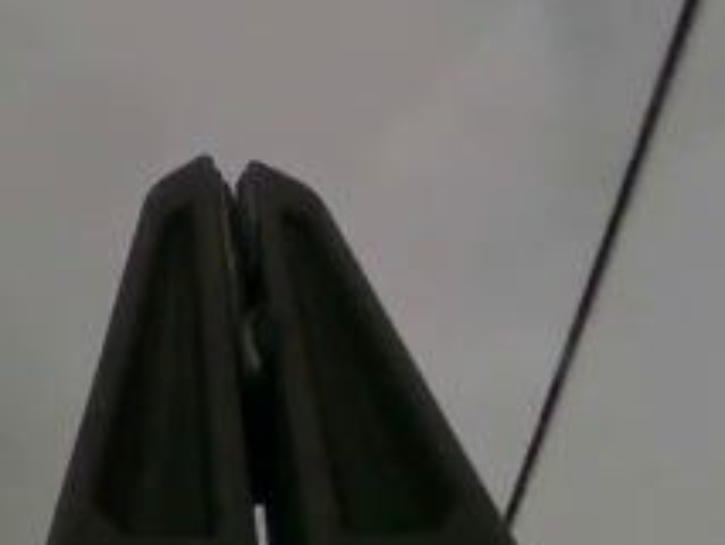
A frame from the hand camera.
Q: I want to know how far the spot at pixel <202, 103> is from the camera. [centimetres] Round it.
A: The spot at pixel <202, 103> sits about 34 centimetres away.
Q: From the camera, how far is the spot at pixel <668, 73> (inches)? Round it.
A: Its depth is about 12 inches.
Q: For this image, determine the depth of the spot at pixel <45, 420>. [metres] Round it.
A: Looks like 0.48 metres.
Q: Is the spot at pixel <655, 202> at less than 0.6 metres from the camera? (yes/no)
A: yes
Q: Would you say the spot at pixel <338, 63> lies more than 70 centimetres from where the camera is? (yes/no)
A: no
